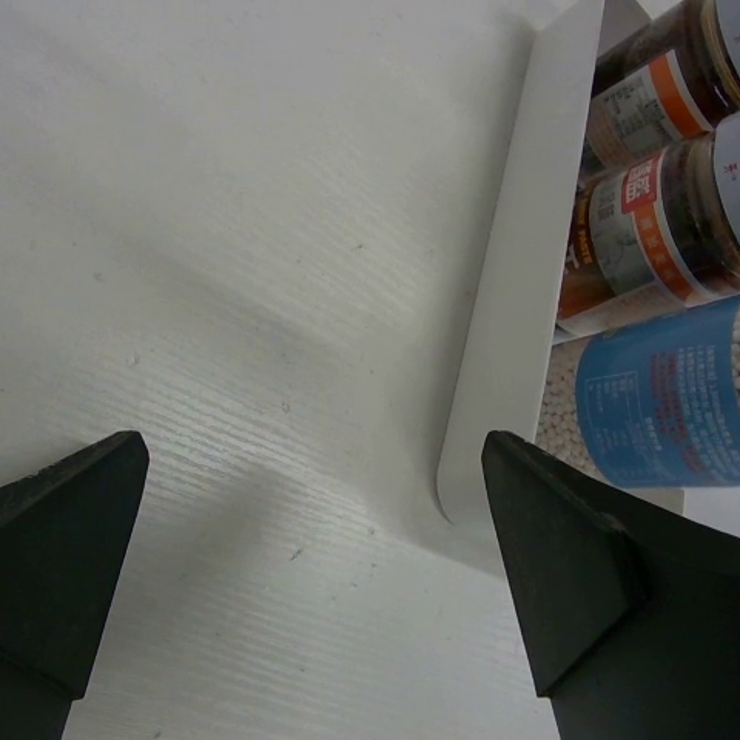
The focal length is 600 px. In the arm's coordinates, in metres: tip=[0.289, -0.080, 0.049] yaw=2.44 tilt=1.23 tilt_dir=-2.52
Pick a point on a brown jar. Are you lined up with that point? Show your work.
Brown jar: pixel (714, 57)
Going straight down, the gripper lands at: (244, 462)
Error right in the picture ≈ 0.149 m
Error up in the picture ≈ 0.155 m
Picture right, in the arm's axes = (cos(yaw), sin(yaw)) = (cos(2.44), sin(2.44)) = (-0.764, 0.645)
Picture up, in the arm's axes = (-sin(yaw), cos(yaw)) = (-0.645, -0.764)
Move = error right · picture right + error up · picture up = 0.149 · (-0.764, 0.645) + 0.155 · (-0.645, -0.764) = (-0.214, -0.022) m
Goal = tip + move = (0.289, -0.080) + (-0.214, -0.022) = (0.075, -0.102) m
Length of the move = √((-0.214)² + (-0.022)²) = 0.215 m
Lined up (within 0.02 m)? 0.215 ≥ 0.02, so no
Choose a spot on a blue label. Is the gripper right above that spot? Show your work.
Blue label: pixel (655, 392)
Going straight down, the gripper lands at: (244, 462)
Error right in the picture ≈ 0.102 m
Error up in the picture ≈ 0.021 m
Picture right, in the arm's axes = (cos(yaw), sin(yaw)) = (cos(2.44), sin(2.44)) = (-0.764, 0.645)
Picture up, in the arm's axes = (-sin(yaw), cos(yaw)) = (-0.645, -0.764)
Move = error right · picture right + error up · picture up = 0.102 · (-0.764, 0.645) + 0.021 · (-0.645, -0.764) = (-0.091, 0.050) m
Goal = tip + move = (0.289, -0.080) + (-0.091, 0.050) = (0.198, -0.030) m
Length of the move = √((-0.091)² + 0.050²) = 0.104 m
Lined up (within 0.02 m)? 0.104 ≥ 0.02, so no
